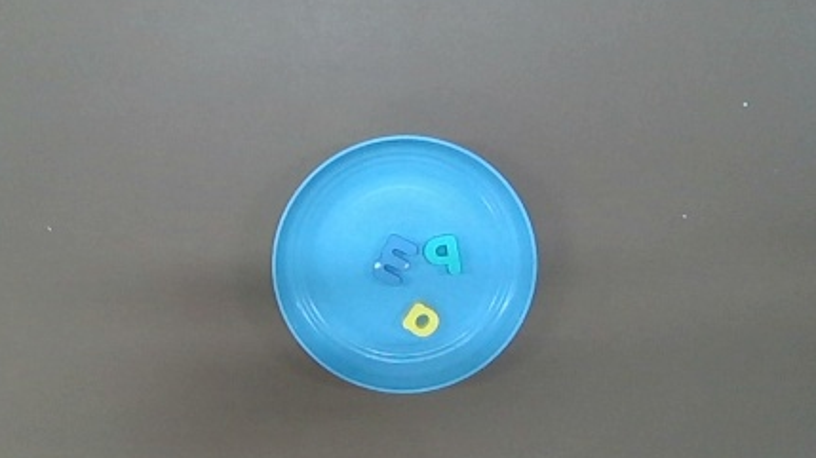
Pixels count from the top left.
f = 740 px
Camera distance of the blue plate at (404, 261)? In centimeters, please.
56.7 cm

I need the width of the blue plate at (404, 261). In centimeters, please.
19.6 cm

